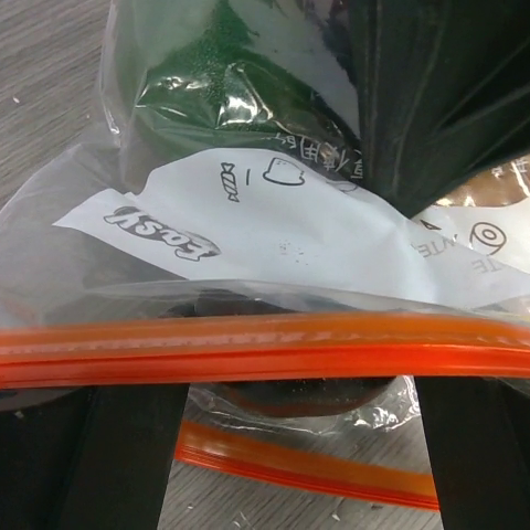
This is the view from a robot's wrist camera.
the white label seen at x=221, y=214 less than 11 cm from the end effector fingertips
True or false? true
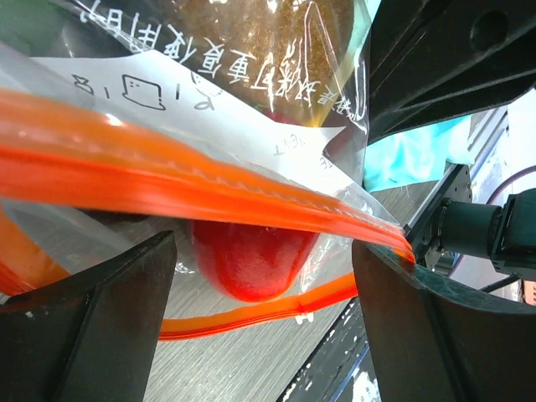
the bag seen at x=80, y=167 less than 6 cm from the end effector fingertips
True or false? false
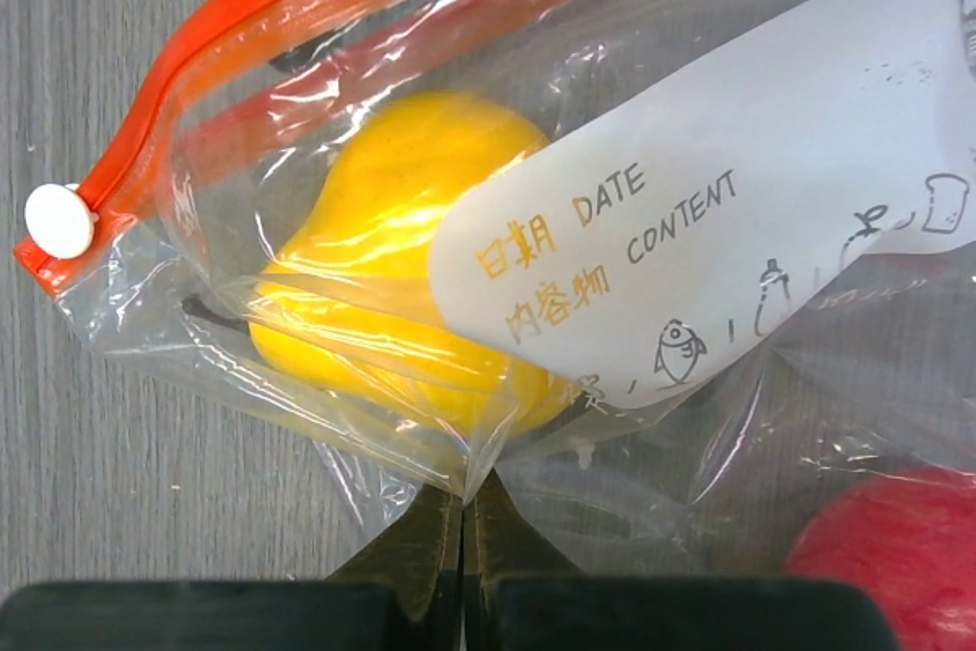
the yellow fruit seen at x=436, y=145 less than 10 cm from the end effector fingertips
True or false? true
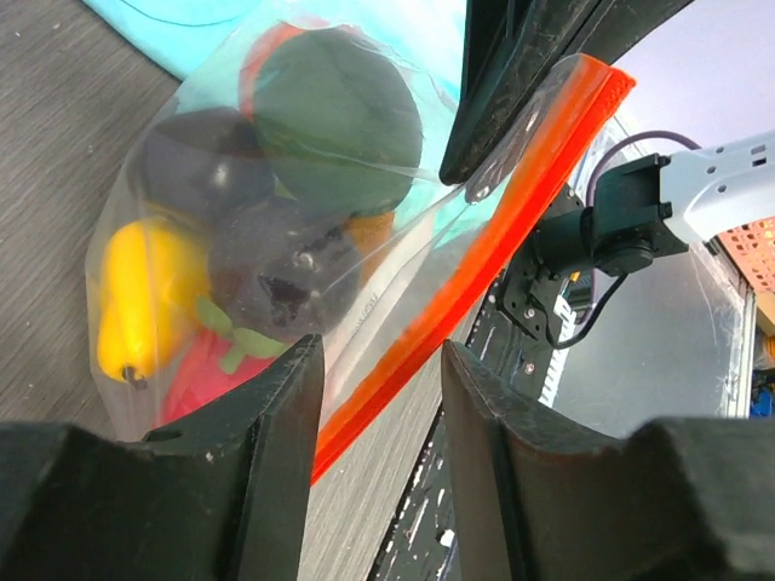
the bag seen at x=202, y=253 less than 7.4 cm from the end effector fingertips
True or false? false
